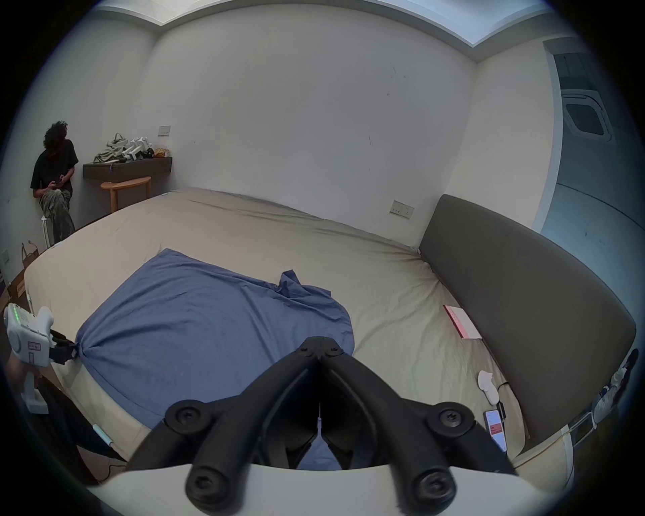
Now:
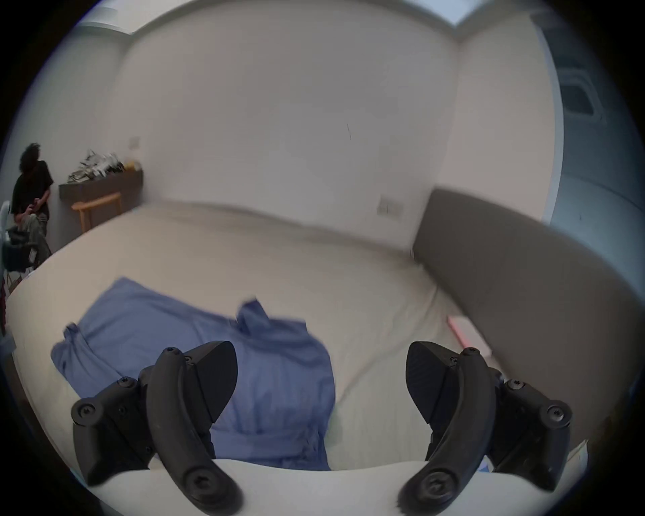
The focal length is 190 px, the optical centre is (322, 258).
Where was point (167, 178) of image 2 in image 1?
[197, 166]
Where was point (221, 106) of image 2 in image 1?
[253, 105]
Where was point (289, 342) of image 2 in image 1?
[319, 303]
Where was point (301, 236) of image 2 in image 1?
[321, 228]
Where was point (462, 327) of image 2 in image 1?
[457, 313]
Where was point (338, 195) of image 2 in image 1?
[355, 194]
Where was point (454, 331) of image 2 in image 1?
[450, 315]
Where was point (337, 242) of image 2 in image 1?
[352, 235]
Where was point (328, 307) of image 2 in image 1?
[347, 283]
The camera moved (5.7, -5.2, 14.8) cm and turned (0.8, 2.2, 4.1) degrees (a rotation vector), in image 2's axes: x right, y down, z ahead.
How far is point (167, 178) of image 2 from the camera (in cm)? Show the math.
In image 1: (197, 166)
Lens distortion: too large to triangulate
Estimated depth ≈ 107.7 cm
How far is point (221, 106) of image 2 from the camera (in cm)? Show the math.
In image 1: (253, 105)
Lens distortion: too large to triangulate
Estimated depth ≈ 88.8 cm
